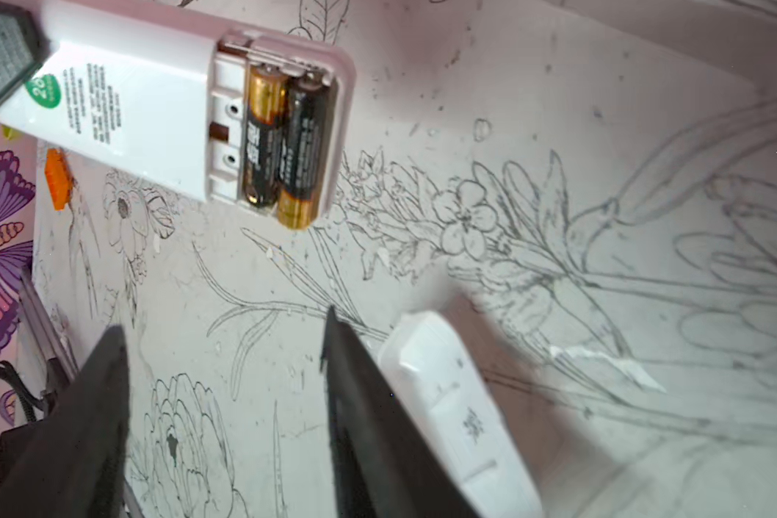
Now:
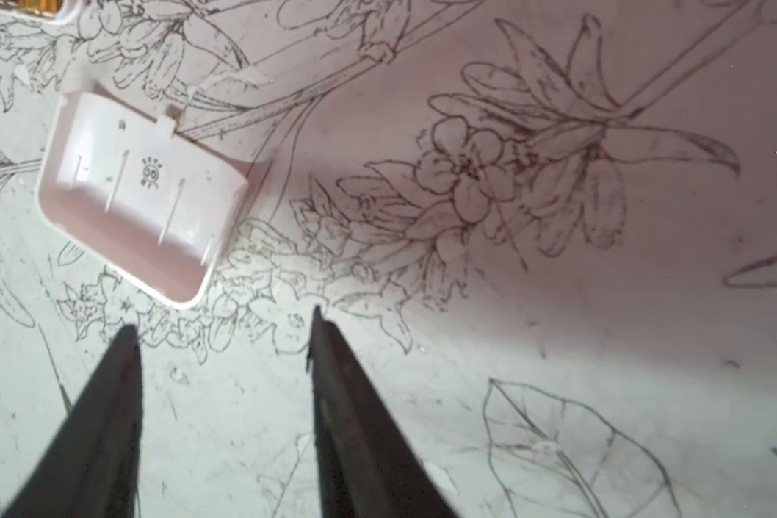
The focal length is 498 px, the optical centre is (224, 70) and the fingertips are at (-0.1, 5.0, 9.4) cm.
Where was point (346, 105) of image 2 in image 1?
[775, 471]
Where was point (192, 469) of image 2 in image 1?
out of view
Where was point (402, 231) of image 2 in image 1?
out of view
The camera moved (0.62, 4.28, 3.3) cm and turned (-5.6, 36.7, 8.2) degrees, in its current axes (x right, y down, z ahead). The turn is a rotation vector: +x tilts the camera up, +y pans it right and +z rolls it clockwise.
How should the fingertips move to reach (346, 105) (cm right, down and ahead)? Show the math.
Same point in image 1: (775, 471)
Lens distortion: small, but non-square pixels can throw off triangulation
Depth ≈ 11.9 cm
Right of the camera = (x - centre x) × depth / focal length = (346 - 224) × 11.9 / 498 = 2.9 cm
Down from the camera = (y - centre y) × depth / focal length = (105 - 70) × 11.9 / 498 = 0.8 cm
Offset = (right, down, depth) - fingertips = (2.9, 0.8, 11.9) - (-0.1, 5.0, 9.4) = (3.0, -4.2, 2.5) cm
Is that point where the fingertips would close? no
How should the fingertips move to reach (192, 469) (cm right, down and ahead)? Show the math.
Same point in image 1: out of view, so can't triangulate
Depth ≈ 14.8 cm
Right of the camera ≈ -0.9 cm
Down from the camera ≈ 11.2 cm
Offset = (right, down, depth) - fingertips = (-0.9, 11.2, 14.8) - (-0.1, 5.0, 9.4) = (-0.8, 6.2, 5.4) cm
Is that point where the fingertips would close? no
